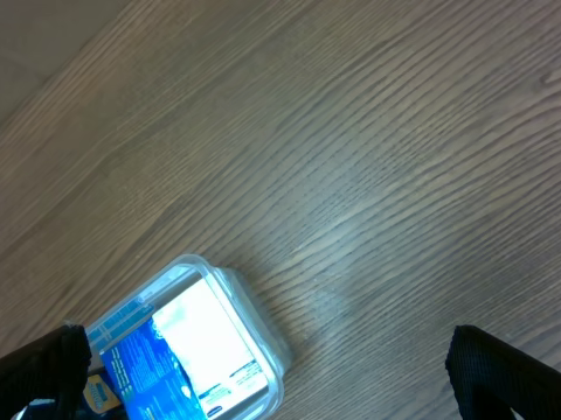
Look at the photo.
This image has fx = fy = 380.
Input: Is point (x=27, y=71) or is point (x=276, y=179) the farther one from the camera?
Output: point (x=27, y=71)
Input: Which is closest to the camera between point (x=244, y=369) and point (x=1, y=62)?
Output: point (x=244, y=369)
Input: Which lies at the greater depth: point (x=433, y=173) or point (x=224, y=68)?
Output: point (x=224, y=68)
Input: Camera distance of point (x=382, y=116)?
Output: 0.365 m
